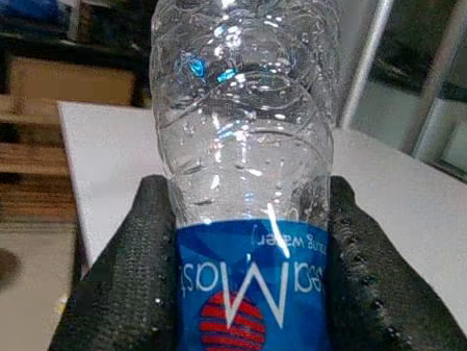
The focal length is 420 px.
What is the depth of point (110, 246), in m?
0.071
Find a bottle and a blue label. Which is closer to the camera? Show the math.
Bottle: at (244, 26), depth ≈ 8.6 cm
Blue label: at (252, 295), depth ≈ 6.5 cm
Compare the depths: 6.5 < 8.6
Closer: blue label
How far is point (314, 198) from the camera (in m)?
0.074
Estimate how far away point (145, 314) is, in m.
0.056
